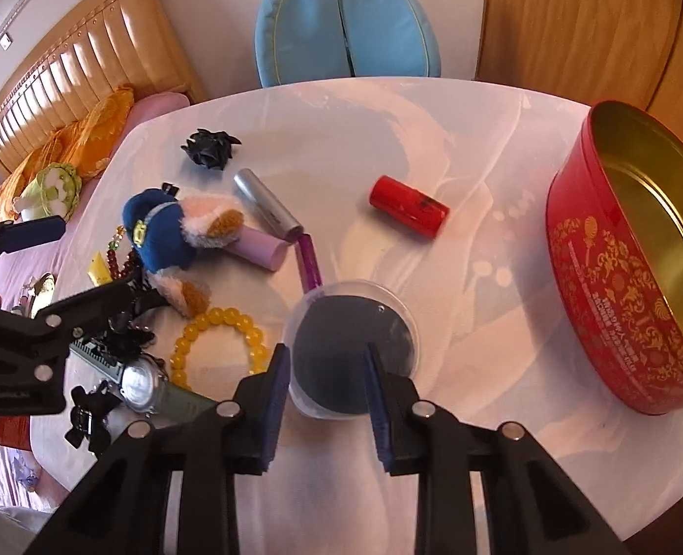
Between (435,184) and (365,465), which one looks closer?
(365,465)

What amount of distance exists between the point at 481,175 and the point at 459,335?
13.9 cm

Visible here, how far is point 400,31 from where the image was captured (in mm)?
502

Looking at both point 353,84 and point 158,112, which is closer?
point 353,84

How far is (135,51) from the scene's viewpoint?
2.113ft

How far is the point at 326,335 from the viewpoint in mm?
153

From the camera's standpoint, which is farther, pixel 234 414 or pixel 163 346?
pixel 163 346

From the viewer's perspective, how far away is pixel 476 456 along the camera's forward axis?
0.204 feet

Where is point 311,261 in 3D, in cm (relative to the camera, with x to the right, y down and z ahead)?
(-2.1, -1.1, 20.4)

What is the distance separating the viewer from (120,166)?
1.005 feet

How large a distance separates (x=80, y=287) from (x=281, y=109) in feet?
0.97

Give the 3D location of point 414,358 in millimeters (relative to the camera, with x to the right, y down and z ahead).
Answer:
(41, 45, 159)

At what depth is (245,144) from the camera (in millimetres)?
274

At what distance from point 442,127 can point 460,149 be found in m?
0.03

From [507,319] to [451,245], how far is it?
65 mm

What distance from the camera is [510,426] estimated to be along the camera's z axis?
0.212 feet

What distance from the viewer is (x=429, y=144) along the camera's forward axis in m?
0.24
